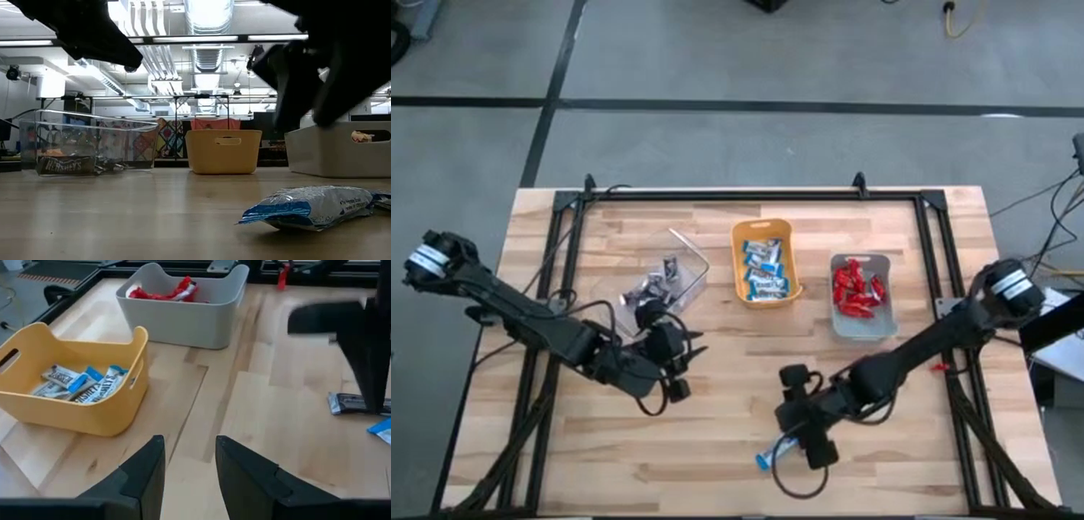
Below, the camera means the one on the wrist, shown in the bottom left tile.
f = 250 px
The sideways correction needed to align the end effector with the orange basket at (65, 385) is 157 millimeters left.
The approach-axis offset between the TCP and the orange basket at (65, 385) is 248 millimeters.
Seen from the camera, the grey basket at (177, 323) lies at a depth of 387 millimeters.
